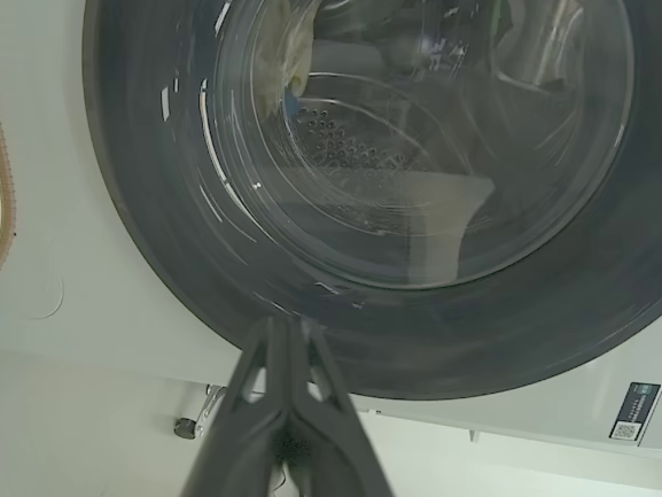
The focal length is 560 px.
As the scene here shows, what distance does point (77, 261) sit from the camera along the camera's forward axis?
49.8 centimetres

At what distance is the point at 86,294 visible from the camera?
20.27 inches

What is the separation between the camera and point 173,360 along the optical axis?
0.55 metres

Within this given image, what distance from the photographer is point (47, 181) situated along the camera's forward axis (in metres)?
0.46

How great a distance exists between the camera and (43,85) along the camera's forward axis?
0.42 m
